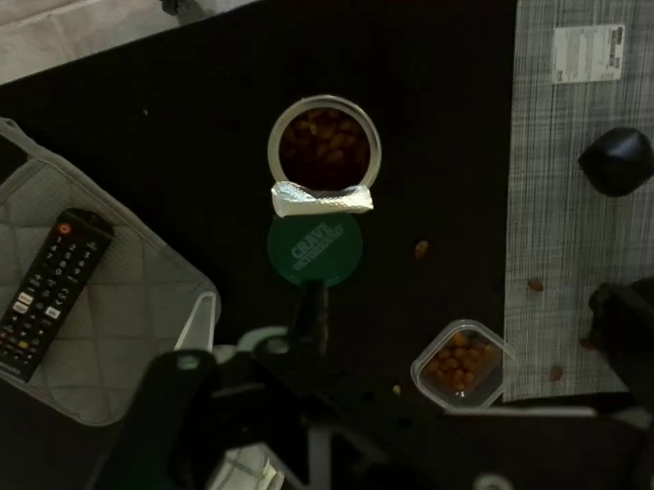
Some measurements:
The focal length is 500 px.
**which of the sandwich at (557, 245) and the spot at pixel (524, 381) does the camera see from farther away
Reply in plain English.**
No sandwich in view, so I can't say.

**Find the table and give the pixel.**
(450, 170)

